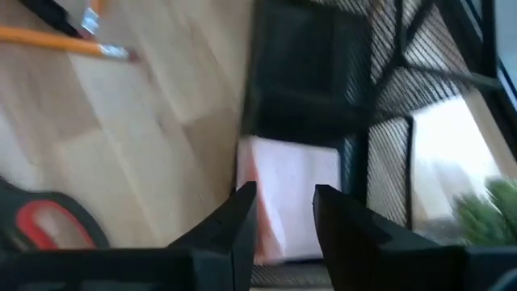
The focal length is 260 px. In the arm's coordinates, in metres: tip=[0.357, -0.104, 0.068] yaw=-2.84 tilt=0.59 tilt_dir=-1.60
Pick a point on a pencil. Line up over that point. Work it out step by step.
Pencil: pixel (18, 35)
Spot straight below the gripper: (273, 191)
Gap right in the image ≈ -0.148 m
Gap up in the image ≈ 0.090 m
Image right, in the arm's axes = (cos(yaw), sin(yaw)) = (cos(-2.84), sin(-2.84)) = (-0.955, -0.297)
Image up, in the arm's axes = (-sin(yaw), cos(yaw)) = (0.297, -0.955)
Move = gap right × image right + gap up × image up = -0.148 × (-0.955, -0.297) + 0.090 × (0.297, -0.955) = (0.168, -0.042) m
Target = tip + move = (0.357, -0.104) + (0.168, -0.042) = (0.525, -0.146) m
Length of the move = √(0.168² + (-0.042)²) = 0.173 m
Already lined up (within 0.02 m)? 0.173 ≥ 0.02, so no
